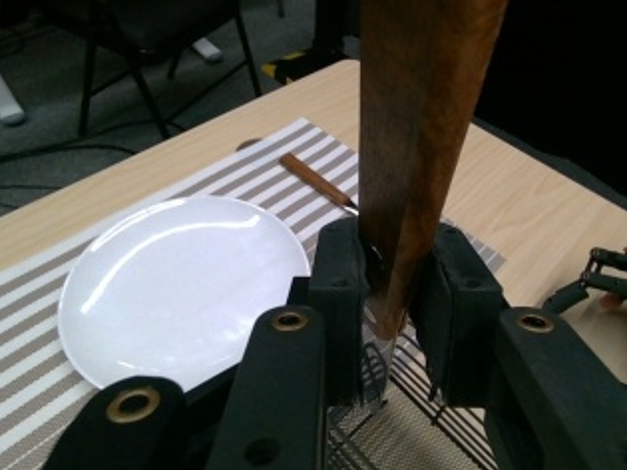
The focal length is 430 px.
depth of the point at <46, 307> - 37.7 cm.
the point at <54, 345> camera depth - 35.6 cm.
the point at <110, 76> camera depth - 170.1 cm.
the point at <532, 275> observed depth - 39.7 cm.
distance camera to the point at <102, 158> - 145.2 cm.
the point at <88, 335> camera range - 35.0 cm.
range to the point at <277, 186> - 47.0 cm.
